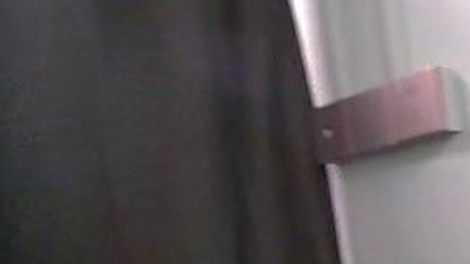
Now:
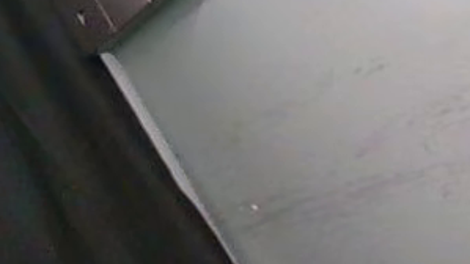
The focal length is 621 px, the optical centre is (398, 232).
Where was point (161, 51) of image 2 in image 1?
[381, 180]
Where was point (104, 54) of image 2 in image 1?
[330, 164]
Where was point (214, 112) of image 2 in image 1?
[406, 247]
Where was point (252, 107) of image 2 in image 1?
[443, 257]
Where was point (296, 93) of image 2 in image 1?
out of view
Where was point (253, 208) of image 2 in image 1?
out of view
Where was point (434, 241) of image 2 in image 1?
out of view
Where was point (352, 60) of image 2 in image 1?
out of view
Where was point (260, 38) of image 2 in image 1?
out of view
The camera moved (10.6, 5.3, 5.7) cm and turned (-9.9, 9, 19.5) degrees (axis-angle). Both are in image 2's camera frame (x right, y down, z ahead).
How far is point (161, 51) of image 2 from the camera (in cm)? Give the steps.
Match in image 1: (381, 180)
Lens distortion: small
With the camera's turn undone = (381, 180) rotated by (9.9, -9, -19.5) degrees = (246, 95)
Disparity in x = 246 − 161 = 85 px
Pixels from centre = 246 − 398 = -152 px
Depth = (focal length × move right − pixels from centre × move ahead) ÷ disparity = (621 × 10.6 − (-152) × 5.7) ÷ 85 = (6582.6 − (-866.4)) ÷ 85 = 7449 ÷ 85 = 87.6 cm
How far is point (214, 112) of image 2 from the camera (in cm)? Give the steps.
Match in image 1: (406, 247)
Lens distortion: small
With the camera's turn undone = (406, 247) rotated by (9.9, -9, -19.5) degrees = (295, 154)
Disparity in x = 295 − 214 = 81 px
Pixels from centre = 295 − 398 = -103 px
Depth = (focal length × move right − pixels from centre × move ahead) ÷ disparity = (621 × 10.6 − (-103) × 5.7) ÷ 81 = (6582.6 − (-587.1)) ÷ 81 = 7169.7 ÷ 81 = 88.5 cm
